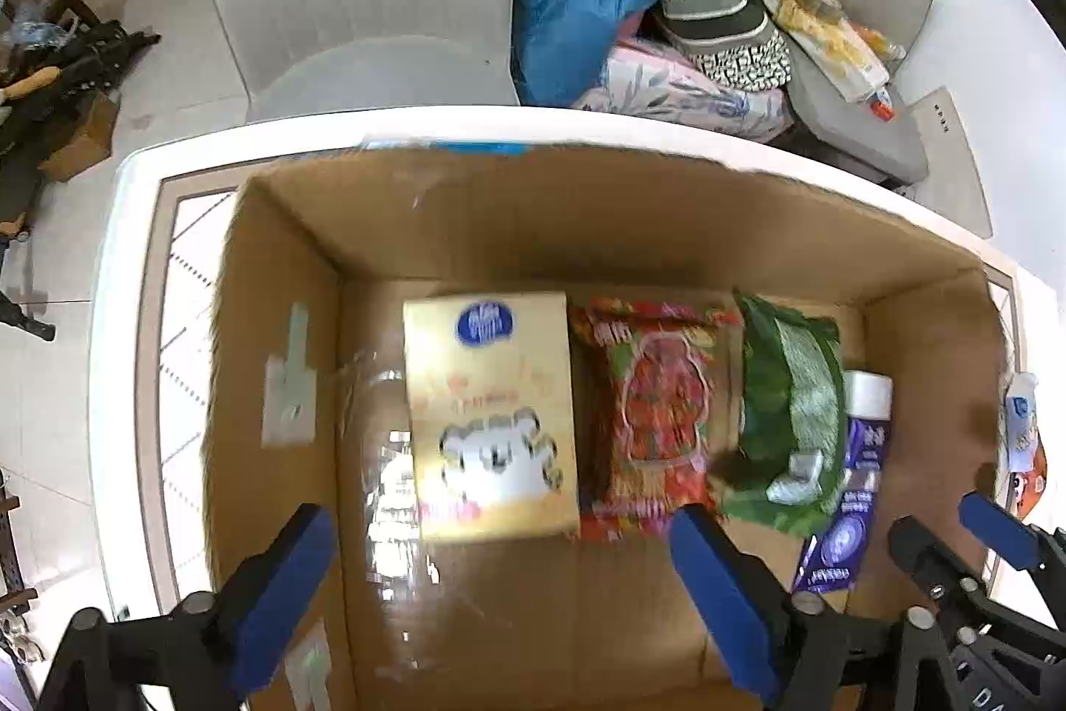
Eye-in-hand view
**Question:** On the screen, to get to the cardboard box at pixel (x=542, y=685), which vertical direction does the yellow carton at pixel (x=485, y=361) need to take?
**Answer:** down

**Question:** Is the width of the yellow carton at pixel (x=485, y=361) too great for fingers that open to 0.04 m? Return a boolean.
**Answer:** true

